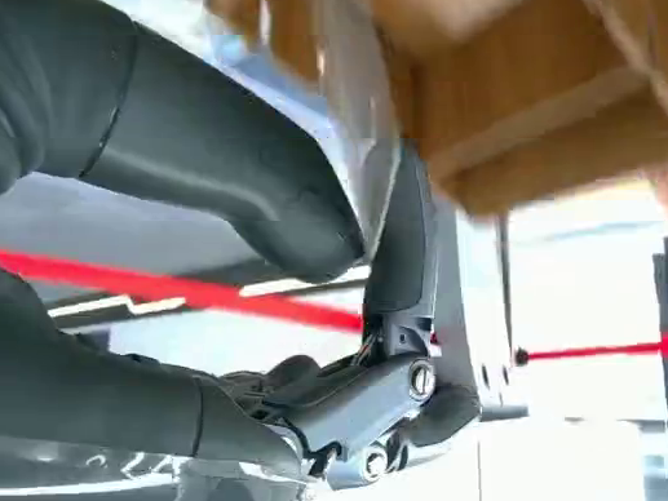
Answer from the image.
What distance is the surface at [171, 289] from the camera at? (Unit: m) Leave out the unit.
0.9

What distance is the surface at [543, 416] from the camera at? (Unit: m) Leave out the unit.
3.3

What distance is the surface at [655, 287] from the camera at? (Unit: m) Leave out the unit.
3.1

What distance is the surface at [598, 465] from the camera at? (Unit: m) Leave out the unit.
3.1

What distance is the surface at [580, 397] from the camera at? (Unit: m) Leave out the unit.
3.3

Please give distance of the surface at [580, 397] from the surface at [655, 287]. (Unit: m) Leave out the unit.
0.8

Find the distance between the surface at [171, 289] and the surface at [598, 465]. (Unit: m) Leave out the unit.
3.1

